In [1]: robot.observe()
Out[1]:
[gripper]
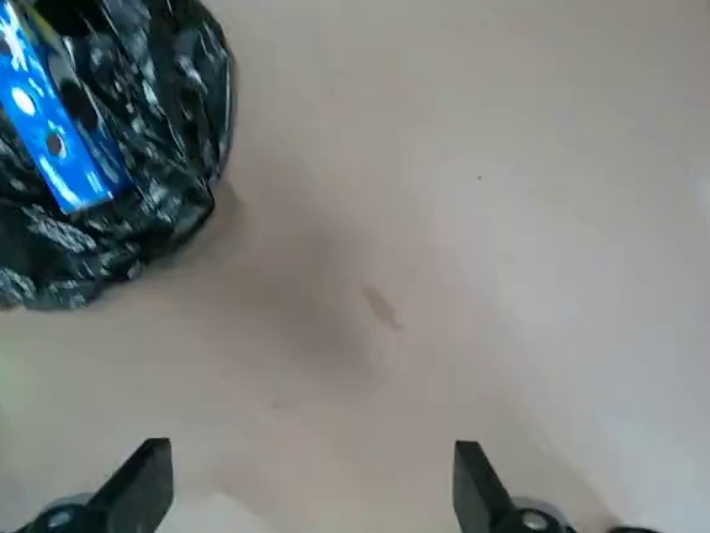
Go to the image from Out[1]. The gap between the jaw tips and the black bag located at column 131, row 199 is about 44.1 centimetres.
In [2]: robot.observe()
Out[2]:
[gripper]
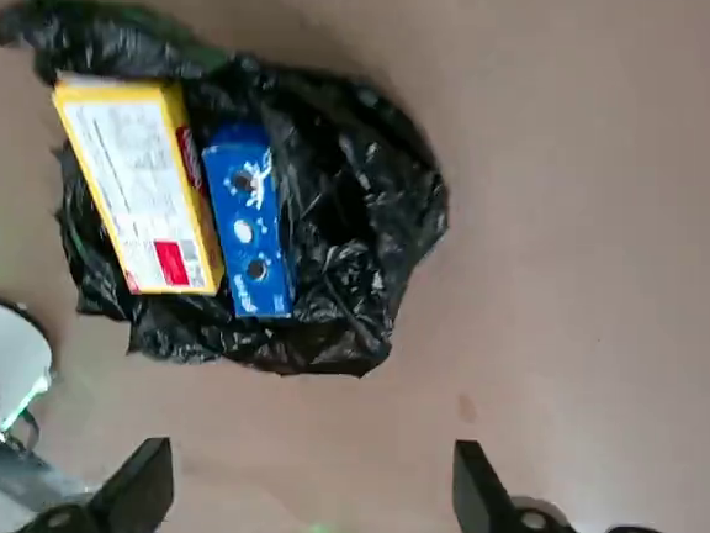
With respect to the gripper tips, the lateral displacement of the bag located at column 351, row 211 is 1.3 centimetres right.
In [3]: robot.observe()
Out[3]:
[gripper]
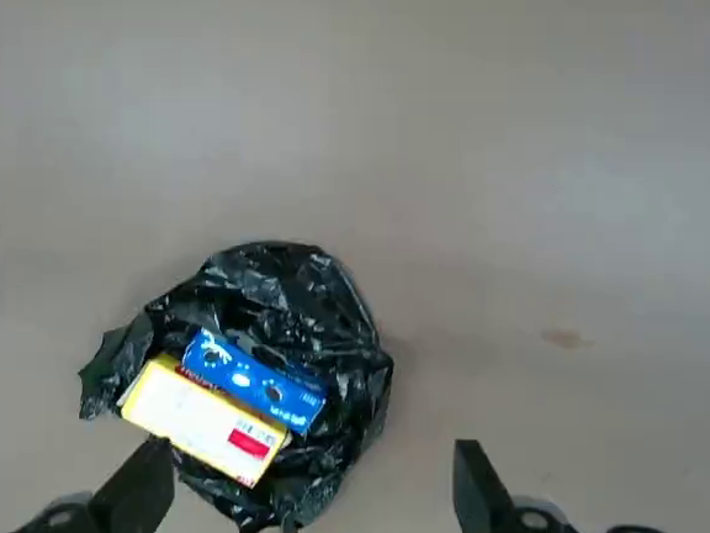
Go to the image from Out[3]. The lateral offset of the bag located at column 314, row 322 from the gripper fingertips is 2.7 centimetres left.
